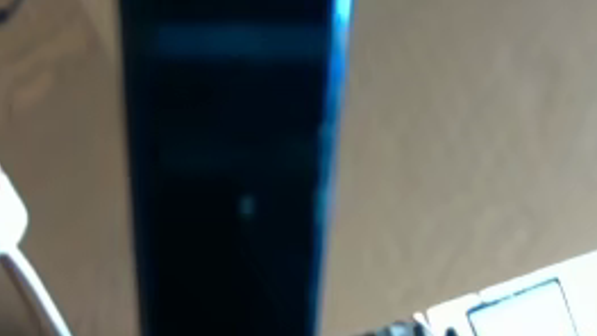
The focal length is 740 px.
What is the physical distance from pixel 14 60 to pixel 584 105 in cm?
61.2

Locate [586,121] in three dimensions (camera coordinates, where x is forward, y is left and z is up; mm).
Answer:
(860, -323, 53)

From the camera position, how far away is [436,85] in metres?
0.86

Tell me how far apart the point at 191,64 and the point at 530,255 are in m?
0.94

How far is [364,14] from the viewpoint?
2.732 ft

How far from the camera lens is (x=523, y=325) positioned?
9.866 feet

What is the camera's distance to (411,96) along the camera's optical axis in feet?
2.83

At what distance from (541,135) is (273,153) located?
865 millimetres

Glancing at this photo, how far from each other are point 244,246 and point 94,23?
85.8cm

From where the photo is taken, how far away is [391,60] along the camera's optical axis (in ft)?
2.79

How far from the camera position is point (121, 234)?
707mm

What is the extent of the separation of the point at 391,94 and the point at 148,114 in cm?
82.7

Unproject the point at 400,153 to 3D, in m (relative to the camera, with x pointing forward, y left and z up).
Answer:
(0.890, -0.119, 0.018)

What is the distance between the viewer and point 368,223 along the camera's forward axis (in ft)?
3.04

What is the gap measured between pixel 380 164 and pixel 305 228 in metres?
0.85

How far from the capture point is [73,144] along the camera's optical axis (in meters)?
0.68

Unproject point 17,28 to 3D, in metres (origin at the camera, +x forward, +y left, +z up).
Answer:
(0.659, 0.261, 0.129)

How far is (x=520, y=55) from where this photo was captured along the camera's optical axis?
837mm
